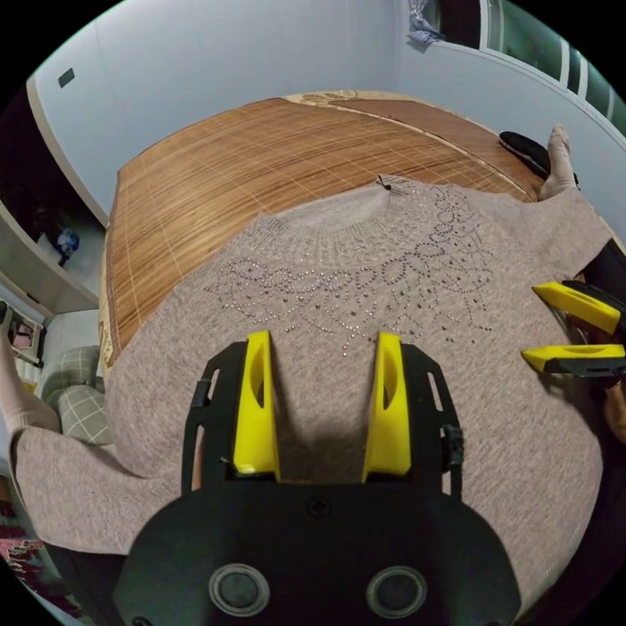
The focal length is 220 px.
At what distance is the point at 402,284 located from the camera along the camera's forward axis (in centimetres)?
23.8

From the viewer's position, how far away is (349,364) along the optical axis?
198mm

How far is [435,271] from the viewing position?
0.246m

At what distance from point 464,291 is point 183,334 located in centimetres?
34.0

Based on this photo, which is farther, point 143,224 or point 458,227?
point 143,224

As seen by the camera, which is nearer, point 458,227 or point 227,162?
point 458,227

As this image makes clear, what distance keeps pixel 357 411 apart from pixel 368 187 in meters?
0.352

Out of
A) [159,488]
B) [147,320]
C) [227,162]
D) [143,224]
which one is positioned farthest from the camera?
[227,162]

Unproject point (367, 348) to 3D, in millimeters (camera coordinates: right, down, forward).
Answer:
(53, 33, 205)

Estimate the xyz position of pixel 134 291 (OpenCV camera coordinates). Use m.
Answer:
(-0.271, -0.041, 0.266)

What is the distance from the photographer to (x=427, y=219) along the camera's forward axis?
293 millimetres

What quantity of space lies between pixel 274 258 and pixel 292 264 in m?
0.025

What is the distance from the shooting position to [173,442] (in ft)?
0.526

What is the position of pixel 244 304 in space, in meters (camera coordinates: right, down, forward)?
(-0.076, -0.010, 0.233)

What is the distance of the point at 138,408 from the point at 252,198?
13.95 inches

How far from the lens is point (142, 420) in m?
0.170

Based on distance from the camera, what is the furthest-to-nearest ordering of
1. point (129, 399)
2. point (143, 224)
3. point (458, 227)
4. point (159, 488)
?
point (143, 224)
point (458, 227)
point (129, 399)
point (159, 488)

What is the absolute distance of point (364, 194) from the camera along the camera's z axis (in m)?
0.329

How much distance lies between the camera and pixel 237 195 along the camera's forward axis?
357 millimetres

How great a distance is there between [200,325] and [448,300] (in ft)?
0.937

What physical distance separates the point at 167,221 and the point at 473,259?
0.519 metres

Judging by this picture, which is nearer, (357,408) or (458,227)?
(357,408)

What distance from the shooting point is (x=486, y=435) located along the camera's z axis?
0.501 ft
